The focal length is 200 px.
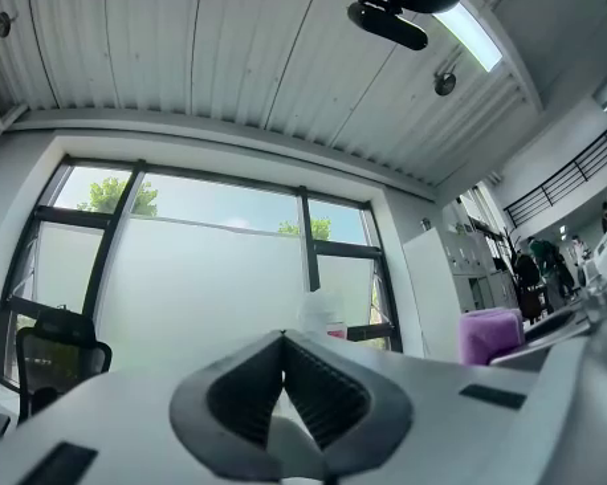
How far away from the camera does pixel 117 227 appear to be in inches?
45.63

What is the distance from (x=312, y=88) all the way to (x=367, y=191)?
48.72 inches

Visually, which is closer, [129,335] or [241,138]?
[129,335]

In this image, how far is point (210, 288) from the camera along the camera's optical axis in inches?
54.00

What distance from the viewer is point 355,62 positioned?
3.986 feet

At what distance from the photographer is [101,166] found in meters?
1.285

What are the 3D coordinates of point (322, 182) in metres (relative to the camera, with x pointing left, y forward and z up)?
(-0.204, 2.004, 0.619)

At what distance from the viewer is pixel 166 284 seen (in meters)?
1.249

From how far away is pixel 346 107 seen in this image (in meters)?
1.578

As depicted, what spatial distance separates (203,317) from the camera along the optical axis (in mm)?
1277

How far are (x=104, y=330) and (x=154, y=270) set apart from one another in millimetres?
583

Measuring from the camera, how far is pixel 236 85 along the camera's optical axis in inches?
50.48

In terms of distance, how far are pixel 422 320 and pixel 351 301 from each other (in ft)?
2.106

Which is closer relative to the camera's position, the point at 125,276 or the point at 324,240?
the point at 125,276

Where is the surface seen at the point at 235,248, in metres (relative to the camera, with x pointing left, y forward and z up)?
(0.556, 1.568, -0.052)

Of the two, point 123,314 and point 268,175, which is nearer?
point 123,314

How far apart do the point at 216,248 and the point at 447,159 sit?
112.28 inches

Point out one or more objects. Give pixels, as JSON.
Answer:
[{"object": "cloth", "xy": [491, 333]}]
